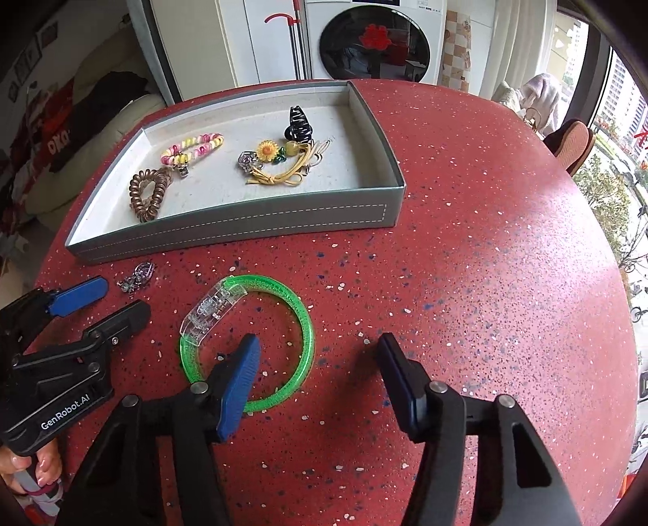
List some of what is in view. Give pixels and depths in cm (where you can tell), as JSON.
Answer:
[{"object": "brooch", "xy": [138, 275], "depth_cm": 15.4}, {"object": "clear clasp", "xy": [213, 310]}, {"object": "tray", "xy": [243, 227], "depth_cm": 15.3}, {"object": "round red table", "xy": [486, 243], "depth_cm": 15.3}, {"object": "green glitter bangle", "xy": [306, 324]}]

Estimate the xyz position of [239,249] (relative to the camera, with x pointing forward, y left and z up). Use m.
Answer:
(0.164, 0.053, 0.019)

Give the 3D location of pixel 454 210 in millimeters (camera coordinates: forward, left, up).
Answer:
(168, -107, 51)

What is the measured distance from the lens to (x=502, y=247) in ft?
0.491

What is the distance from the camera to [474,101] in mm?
286

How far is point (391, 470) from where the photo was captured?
0.094 meters

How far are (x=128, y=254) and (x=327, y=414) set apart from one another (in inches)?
7.56

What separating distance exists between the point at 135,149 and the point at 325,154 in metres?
0.263

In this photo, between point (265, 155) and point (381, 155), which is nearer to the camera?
point (381, 155)

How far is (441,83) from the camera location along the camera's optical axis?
850 mm

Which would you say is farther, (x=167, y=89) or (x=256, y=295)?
(x=167, y=89)

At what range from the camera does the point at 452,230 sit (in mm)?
159

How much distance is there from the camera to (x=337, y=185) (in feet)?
0.592

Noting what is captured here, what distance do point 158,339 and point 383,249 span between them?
159 mm

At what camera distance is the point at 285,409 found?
0.115 m

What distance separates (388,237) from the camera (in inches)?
6.28

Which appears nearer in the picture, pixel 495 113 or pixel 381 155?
pixel 381 155

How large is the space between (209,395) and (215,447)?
0.067 m
